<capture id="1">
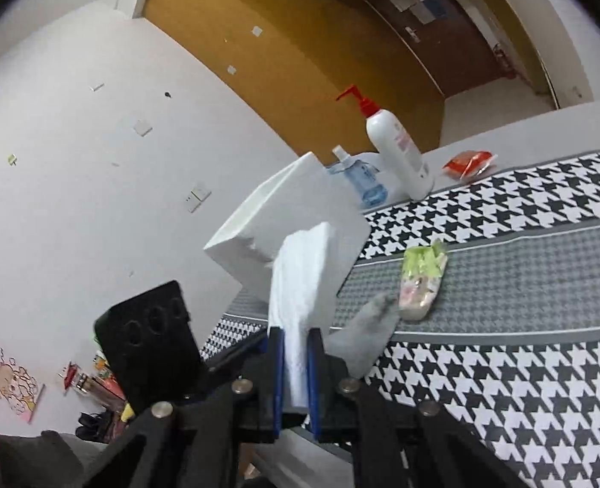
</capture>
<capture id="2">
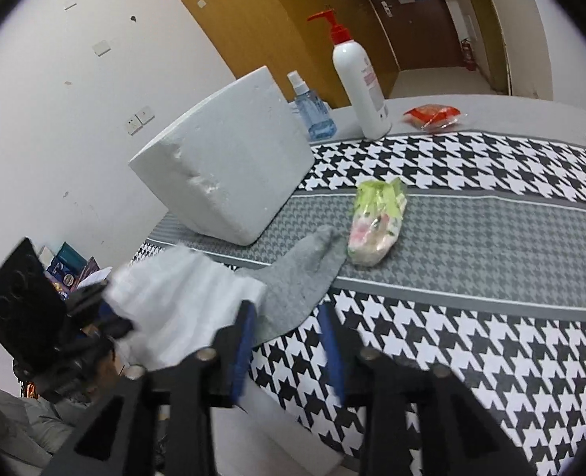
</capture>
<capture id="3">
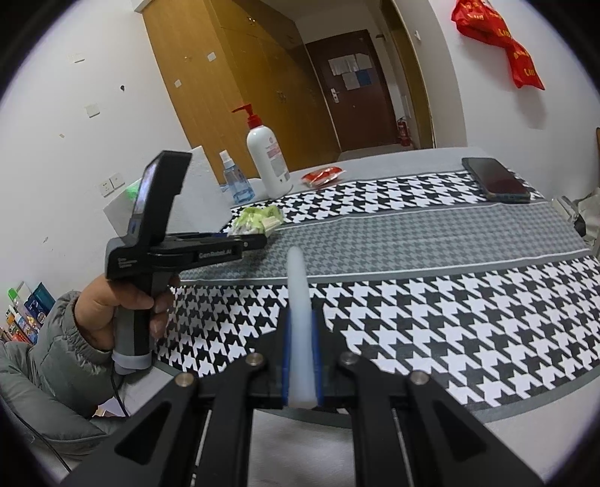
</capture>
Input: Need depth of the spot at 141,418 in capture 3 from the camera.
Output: The range from the camera to the spot at 141,418 in capture 3 is 4 cm.
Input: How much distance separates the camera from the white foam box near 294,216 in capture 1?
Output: Along the camera's viewing axis, the white foam box near 294,216 in capture 1 is 33 cm out.
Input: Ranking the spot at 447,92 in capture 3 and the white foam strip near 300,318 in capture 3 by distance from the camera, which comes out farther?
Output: Of the spot at 447,92 in capture 3 and the white foam strip near 300,318 in capture 3, the one with the larger depth is the spot at 447,92 in capture 3.
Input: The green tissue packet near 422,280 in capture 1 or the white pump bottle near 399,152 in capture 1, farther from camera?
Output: Of the pair the green tissue packet near 422,280 in capture 1 and the white pump bottle near 399,152 in capture 1, the one farther out is the white pump bottle.
